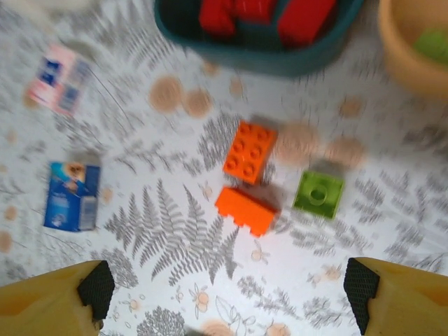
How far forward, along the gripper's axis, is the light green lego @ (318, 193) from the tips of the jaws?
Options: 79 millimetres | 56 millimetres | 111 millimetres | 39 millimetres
111 millimetres
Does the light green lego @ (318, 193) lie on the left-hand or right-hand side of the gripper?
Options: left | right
right
